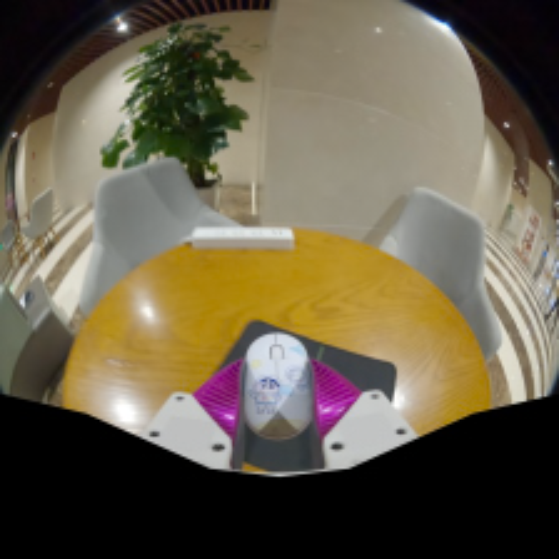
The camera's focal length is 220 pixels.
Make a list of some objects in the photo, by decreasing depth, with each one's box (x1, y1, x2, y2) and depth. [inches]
1. gray chair: [80, 157, 240, 314]; 33.4 in
2. gray chair: [379, 187, 502, 359]; 32.6 in
3. white power strip: [185, 227, 294, 250]; 18.5 in
4. black mouse pad: [220, 322, 397, 472]; 7.5 in

